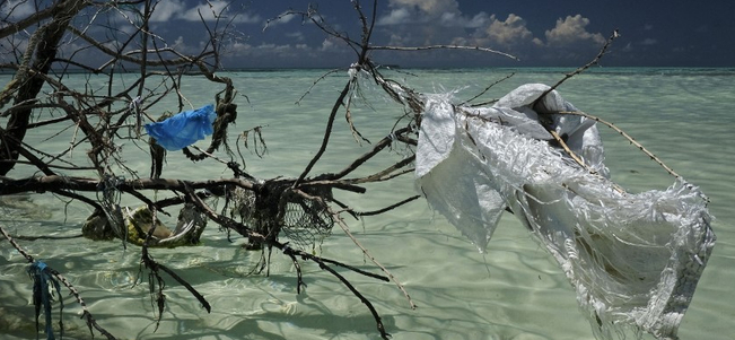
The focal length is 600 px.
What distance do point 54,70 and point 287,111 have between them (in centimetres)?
941

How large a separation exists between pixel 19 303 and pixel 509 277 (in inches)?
97.4

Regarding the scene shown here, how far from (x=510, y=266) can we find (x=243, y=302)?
1553 mm

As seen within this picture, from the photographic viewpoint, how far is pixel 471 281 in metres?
3.22

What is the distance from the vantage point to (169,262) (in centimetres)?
338

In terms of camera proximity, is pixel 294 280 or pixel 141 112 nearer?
pixel 141 112

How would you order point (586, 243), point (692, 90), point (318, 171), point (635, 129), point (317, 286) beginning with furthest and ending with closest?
point (692, 90) → point (635, 129) → point (318, 171) → point (317, 286) → point (586, 243)

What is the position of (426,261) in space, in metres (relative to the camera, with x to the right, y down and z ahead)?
(0.35, 0.54, 3.53)

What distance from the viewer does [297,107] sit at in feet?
44.8

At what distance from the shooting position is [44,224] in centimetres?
401

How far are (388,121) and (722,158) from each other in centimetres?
558

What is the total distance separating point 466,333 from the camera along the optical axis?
260 centimetres

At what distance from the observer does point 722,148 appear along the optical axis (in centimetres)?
726

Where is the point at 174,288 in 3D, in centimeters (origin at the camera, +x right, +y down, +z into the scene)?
(-98, 60, 299)

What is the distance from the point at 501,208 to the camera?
70.2 inches

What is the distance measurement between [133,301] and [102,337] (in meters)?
0.40

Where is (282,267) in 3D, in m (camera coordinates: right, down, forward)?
(-0.48, 0.55, 3.36)

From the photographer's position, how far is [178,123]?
7.68 feet

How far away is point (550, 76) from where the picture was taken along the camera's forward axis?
159 feet

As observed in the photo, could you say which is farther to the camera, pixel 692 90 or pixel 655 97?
pixel 692 90

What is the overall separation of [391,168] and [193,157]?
150 cm

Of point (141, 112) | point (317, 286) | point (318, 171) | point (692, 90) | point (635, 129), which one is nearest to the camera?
point (141, 112)
